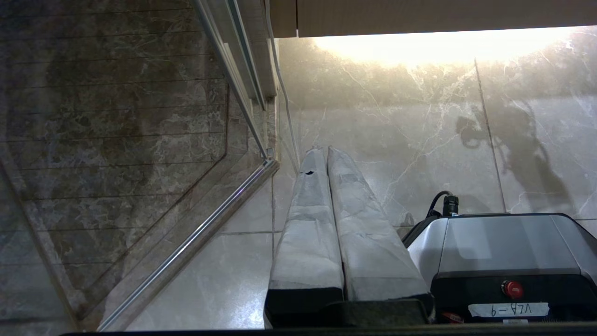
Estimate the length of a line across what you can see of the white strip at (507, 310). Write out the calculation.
Physical size: about 11.8 cm
Opposite edges: (469, 311), (549, 309)
Size in pixels = sqrt((549 - 469)^2 + (311 - 309)^2) = 80 px
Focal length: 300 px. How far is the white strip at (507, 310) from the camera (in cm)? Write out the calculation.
Distance from the camera = focal length * physical size / size in pixels = 300 * 11.8 / 80 = 44.2 cm
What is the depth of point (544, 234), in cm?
46.8
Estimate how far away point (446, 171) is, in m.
0.748
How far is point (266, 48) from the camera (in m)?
0.570
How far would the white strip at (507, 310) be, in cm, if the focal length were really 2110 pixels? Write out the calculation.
Distance from the camera = focal length * physical size / size in pixels = 2110 * 11.8 / 80 = 311.2 cm
